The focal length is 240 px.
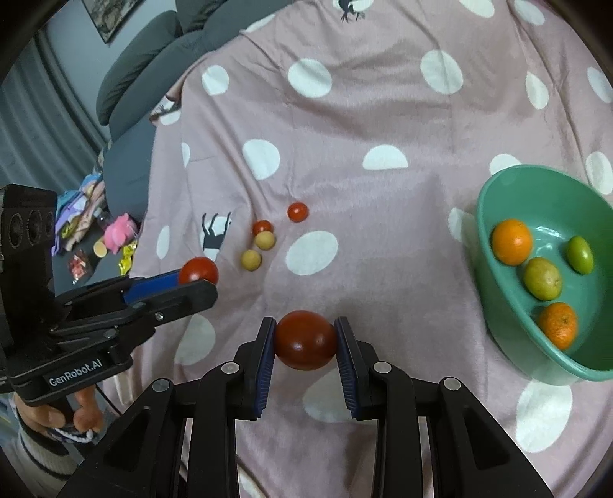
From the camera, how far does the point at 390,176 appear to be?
0.923 ft

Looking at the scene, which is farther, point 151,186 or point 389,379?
point 151,186

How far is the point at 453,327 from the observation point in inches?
5.61

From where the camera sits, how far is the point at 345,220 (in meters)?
0.30

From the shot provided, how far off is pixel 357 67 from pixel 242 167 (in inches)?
9.42

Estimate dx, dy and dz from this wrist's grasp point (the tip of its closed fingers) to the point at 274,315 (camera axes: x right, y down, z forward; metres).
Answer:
(-0.034, 0.020, 0.117)

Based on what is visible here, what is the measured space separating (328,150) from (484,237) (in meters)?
0.28

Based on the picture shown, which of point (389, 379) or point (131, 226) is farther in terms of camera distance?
point (131, 226)

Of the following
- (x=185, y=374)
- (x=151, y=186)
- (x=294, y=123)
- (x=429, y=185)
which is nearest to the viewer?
(x=185, y=374)

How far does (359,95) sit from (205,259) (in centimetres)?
31.0

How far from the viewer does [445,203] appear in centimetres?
21.2

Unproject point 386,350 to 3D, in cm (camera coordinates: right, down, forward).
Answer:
(6.5, 7.0, 17.1)

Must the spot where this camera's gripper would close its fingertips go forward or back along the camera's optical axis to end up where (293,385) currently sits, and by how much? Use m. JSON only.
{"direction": "forward", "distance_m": 0.039}

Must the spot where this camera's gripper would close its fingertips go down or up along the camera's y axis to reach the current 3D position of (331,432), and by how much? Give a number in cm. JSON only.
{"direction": "down", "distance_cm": 8.6}

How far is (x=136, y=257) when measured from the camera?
1.439 ft

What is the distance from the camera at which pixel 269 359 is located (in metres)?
0.09

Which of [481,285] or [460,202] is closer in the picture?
[481,285]

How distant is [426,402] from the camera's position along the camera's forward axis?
0.06 m

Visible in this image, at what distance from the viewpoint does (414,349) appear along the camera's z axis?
0.513ft

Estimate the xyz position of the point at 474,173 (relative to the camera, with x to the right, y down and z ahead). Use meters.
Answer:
(0.247, -0.130, 0.260)

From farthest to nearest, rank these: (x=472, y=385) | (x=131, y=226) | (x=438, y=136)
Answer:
(x=131, y=226) → (x=438, y=136) → (x=472, y=385)

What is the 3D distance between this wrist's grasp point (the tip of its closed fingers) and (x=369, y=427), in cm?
9.0

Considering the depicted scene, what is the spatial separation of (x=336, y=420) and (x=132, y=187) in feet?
2.55

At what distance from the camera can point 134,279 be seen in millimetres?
136

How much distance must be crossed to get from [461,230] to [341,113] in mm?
243

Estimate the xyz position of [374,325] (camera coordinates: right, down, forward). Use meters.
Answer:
(0.060, 0.054, 0.195)

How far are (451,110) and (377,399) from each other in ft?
1.24
